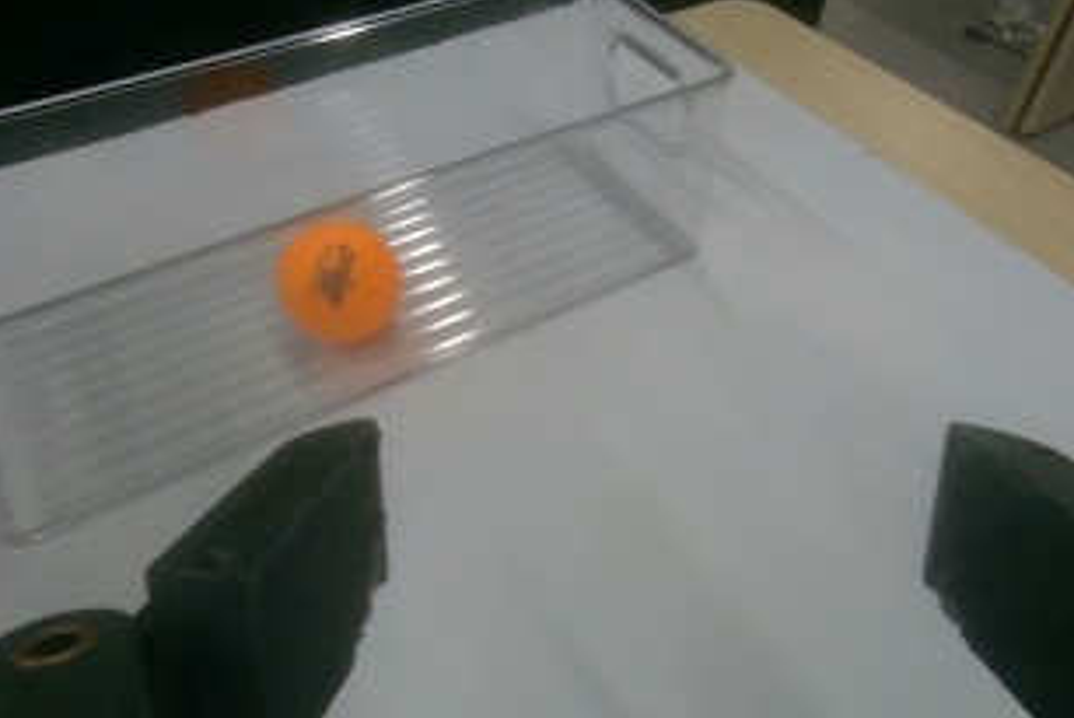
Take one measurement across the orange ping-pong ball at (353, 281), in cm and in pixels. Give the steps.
True span ≈ 4.0 cm
Edge pixels: (278, 281), (400, 281)
Span in pixels = 400 - 278 = 122 px
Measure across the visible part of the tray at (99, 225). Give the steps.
True span ≈ 12.2 cm
Edge pixels: (240, 52), (331, 409)
Span in pixels = sqrt((331 - 240)^2 + (409 - 52)^2) = 368 px
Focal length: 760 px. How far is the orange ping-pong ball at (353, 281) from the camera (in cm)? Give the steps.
Depth = focal length * true span / span in pixels = 760 * 4.0 / 122 = 24.9 cm
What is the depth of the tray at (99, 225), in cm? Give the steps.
Depth = focal length * true span / span in pixels = 760 * 12.2 / 368 = 25.2 cm
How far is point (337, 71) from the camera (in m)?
0.270
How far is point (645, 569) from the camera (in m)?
0.216
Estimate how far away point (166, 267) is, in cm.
18.5
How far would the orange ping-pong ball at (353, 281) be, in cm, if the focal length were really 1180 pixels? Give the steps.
Depth = focal length * true span / span in pixels = 1180 * 4.0 / 122 = 38.7 cm
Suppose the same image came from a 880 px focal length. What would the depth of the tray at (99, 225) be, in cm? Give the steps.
Depth = focal length * true span / span in pixels = 880 * 12.2 / 368 = 29.2 cm
